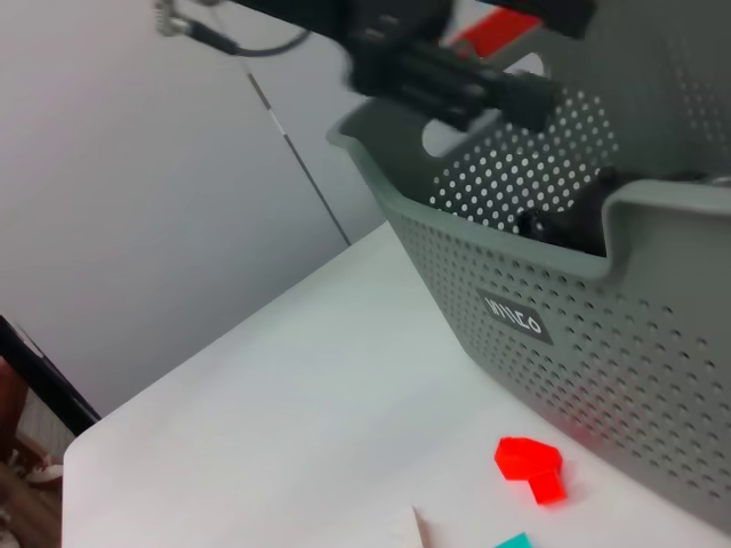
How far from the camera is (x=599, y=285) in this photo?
0.261m

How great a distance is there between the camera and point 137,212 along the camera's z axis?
820 millimetres

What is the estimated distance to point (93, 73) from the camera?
2.483ft

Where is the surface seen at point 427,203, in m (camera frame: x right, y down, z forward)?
(0.040, -0.054, 0.502)

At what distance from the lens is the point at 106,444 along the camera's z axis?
68.5 centimetres

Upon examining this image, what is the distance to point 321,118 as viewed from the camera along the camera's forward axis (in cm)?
84.1

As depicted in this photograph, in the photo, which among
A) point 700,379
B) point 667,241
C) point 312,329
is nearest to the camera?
point 667,241

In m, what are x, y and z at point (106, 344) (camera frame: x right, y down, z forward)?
(-0.332, 0.083, 0.869)

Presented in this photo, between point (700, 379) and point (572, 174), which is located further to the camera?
point (572, 174)

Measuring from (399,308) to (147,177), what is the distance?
37.1cm

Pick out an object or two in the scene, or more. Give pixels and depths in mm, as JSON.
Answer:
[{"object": "red block", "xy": [529, 462], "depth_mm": 389}]

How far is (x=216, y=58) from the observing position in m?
0.787

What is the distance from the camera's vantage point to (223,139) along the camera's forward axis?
818 mm

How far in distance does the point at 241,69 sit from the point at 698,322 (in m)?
0.676

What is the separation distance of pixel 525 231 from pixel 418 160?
105mm

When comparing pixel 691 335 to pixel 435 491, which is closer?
pixel 691 335

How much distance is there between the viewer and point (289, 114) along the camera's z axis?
83.0 centimetres

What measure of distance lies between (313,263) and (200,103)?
0.240 meters
